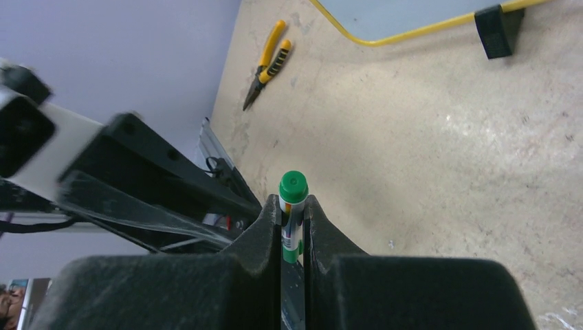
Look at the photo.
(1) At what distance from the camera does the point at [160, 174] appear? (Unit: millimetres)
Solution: 208 mm.
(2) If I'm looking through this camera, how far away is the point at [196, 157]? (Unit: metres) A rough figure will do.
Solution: 0.77 m.
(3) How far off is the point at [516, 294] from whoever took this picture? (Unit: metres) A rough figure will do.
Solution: 0.03 m.
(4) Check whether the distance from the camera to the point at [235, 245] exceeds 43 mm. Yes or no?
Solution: Yes.
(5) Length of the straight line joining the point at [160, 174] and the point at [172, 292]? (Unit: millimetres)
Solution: 195 mm.
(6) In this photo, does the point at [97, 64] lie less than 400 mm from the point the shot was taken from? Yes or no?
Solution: No.
